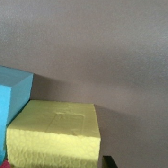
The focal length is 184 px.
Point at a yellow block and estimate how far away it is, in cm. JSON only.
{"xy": [53, 141], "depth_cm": 11.2}
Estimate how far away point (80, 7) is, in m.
0.148
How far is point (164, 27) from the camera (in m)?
0.145
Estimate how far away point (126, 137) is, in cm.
17.4
